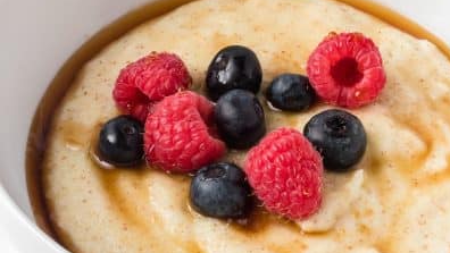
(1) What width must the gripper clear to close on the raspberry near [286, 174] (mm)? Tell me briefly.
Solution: About 18 mm.
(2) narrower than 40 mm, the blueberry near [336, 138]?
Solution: yes
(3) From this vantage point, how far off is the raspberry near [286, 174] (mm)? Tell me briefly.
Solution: Somewhere near 459 mm.
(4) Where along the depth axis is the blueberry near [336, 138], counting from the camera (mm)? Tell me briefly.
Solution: It's roughly 473 mm from the lens.
